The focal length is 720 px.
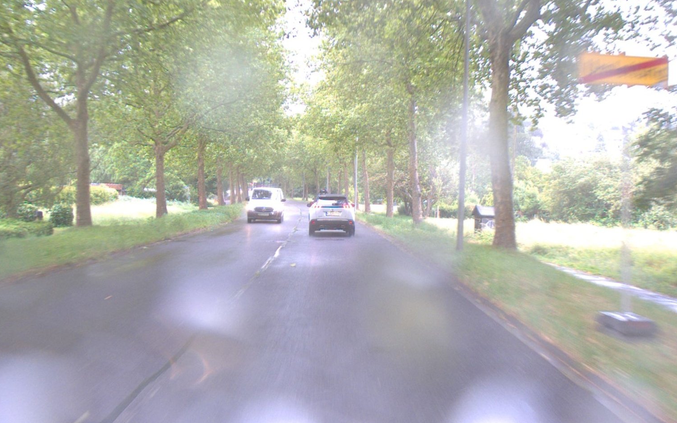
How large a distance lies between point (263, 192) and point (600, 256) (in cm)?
1969

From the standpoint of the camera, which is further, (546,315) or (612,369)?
(546,315)

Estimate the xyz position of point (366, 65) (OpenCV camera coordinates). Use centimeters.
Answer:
(147, -720, 3713)

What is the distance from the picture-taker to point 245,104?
41097 mm

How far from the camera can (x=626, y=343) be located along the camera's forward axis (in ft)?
22.6

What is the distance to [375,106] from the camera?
40181mm

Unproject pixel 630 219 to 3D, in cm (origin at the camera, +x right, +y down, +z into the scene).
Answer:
(2845, 73, 6978)

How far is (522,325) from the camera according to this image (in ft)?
28.8

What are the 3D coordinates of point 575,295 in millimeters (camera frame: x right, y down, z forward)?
(3357, 1145, 10225)

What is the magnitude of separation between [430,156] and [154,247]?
31420mm

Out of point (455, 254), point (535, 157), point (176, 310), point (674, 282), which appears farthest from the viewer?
point (674, 282)

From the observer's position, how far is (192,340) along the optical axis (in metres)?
7.72

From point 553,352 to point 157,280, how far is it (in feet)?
25.2

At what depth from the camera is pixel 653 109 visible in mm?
21041

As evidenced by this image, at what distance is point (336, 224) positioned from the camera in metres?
26.8

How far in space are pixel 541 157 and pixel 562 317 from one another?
1872 millimetres

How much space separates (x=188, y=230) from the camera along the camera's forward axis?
1103 inches

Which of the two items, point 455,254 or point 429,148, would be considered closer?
point 455,254

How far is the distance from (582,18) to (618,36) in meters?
17.7

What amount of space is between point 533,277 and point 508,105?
1189 cm

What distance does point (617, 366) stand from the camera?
20.5 feet

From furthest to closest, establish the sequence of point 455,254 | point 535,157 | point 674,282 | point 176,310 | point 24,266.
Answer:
1. point 674,282
2. point 455,254
3. point 24,266
4. point 176,310
5. point 535,157

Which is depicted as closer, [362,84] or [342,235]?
[342,235]
